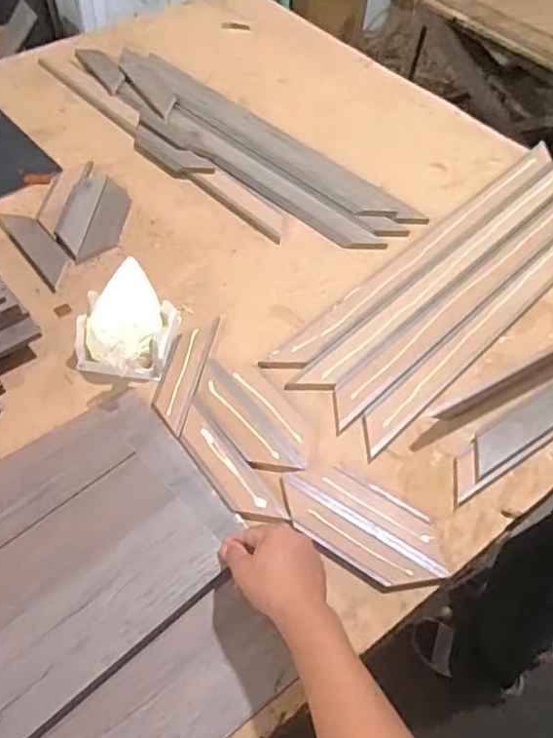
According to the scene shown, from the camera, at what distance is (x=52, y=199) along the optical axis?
888mm

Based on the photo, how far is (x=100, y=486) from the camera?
1.877 ft

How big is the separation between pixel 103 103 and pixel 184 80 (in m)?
0.155

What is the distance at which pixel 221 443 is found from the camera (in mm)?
633

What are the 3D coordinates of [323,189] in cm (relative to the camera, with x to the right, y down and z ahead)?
(7.0, -27.1, 92.8)

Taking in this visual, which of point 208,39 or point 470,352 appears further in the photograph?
point 208,39

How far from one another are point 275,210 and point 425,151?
30.3cm

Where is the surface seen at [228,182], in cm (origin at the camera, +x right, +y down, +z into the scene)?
(-7.9, -28.7, 93.4)

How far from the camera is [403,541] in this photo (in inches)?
22.56

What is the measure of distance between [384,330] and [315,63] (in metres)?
0.663

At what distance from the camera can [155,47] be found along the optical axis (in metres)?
1.180

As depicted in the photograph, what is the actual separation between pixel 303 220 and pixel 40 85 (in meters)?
0.594

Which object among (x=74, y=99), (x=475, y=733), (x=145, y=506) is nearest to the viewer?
(x=145, y=506)

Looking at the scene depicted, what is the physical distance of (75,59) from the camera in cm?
113.7

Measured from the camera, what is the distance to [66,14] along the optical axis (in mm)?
2410

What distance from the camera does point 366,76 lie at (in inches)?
44.87

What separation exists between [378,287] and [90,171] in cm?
50.0

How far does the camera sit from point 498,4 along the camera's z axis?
180.1 centimetres

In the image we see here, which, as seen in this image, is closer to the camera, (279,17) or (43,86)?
(43,86)

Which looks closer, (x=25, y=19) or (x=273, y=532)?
(x=273, y=532)

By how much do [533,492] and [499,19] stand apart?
1.649 meters

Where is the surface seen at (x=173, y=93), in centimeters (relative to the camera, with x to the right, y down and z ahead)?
(-18.5, -48.0, 106.2)

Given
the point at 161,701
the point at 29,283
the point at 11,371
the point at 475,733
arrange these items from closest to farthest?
the point at 161,701
the point at 11,371
the point at 29,283
the point at 475,733
